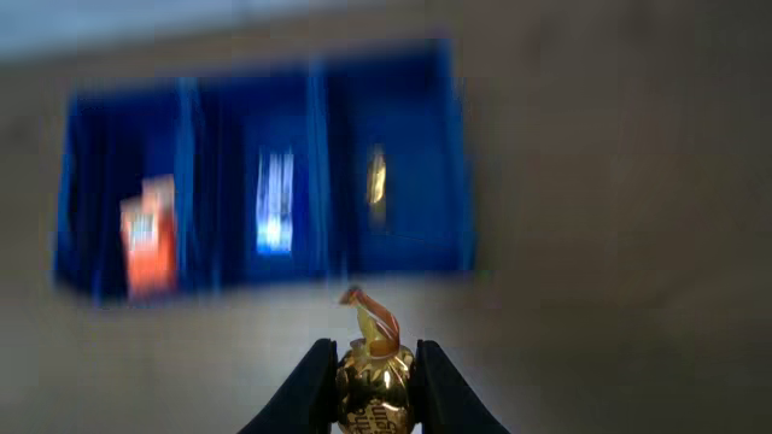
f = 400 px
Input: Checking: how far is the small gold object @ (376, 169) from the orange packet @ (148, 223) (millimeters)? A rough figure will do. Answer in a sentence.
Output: I get 186 mm.
